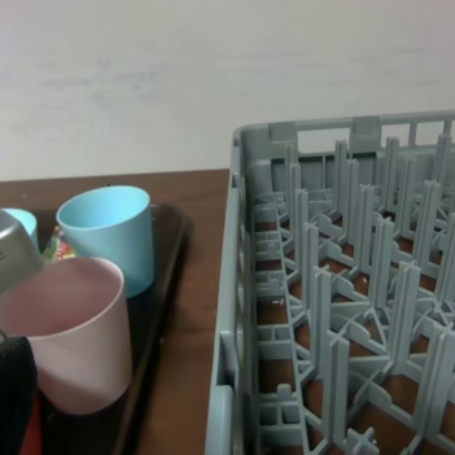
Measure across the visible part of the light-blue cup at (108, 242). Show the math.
Real size ~ 6.5 cm
Edge pixels: (71, 246), (152, 239)
Size in the image = sqrt((152 - 71)**2 + (246 - 239)**2) = 81 px
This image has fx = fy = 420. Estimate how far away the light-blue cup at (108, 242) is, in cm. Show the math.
Depth = focal length * real size / size in the image = 420 * 6.5 / 81 = 33.7 cm
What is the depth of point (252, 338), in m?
0.289
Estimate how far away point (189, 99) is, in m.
0.580
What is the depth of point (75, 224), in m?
0.363
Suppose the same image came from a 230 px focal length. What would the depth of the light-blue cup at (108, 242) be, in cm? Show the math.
Depth = focal length * real size / size in the image = 230 * 6.5 / 81 = 18.5 cm
